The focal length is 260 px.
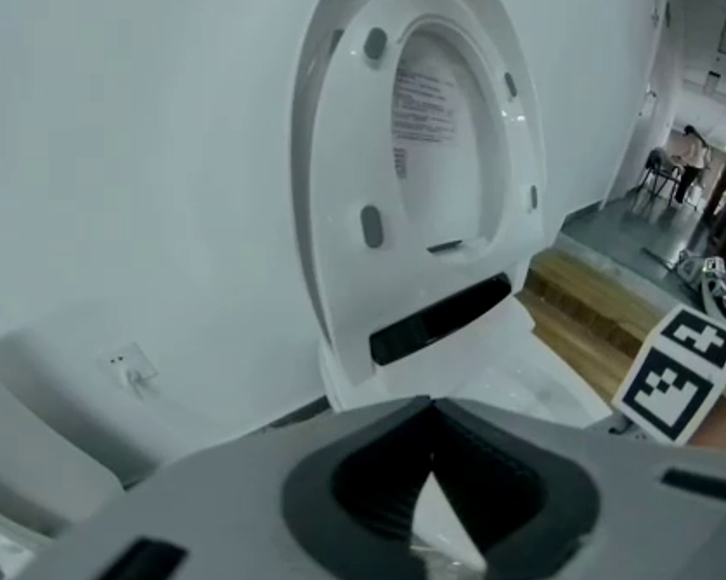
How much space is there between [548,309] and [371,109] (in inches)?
42.68

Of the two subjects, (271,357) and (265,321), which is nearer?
(265,321)

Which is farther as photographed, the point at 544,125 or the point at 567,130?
the point at 567,130

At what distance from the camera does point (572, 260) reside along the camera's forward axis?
102.9 centimetres

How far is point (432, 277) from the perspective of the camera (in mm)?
296

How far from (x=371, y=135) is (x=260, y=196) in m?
0.206

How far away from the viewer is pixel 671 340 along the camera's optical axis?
0.308 ft

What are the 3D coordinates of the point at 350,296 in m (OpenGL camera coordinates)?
(-0.011, -0.007, -0.250)

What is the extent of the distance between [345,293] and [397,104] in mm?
240

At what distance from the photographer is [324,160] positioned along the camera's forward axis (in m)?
0.208

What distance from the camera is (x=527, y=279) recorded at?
1.023 m

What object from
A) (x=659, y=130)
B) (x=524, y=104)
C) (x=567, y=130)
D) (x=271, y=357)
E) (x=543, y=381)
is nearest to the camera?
(x=524, y=104)

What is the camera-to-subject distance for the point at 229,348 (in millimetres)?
481

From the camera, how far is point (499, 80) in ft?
0.868

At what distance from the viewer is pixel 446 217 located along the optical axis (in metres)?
0.381

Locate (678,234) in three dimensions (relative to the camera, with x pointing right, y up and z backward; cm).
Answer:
(257.2, 42.7, -114.6)

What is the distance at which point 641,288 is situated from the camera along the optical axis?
2.558 ft

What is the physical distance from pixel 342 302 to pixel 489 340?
12.18 inches

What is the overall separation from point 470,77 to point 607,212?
206.3 cm

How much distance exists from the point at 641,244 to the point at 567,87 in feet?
4.076

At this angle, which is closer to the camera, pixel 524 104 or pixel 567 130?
pixel 524 104

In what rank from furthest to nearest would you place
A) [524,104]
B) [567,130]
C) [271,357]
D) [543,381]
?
1. [567,130]
2. [271,357]
3. [543,381]
4. [524,104]

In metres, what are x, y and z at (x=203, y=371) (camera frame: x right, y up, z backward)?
(-0.303, -0.152, -0.477)
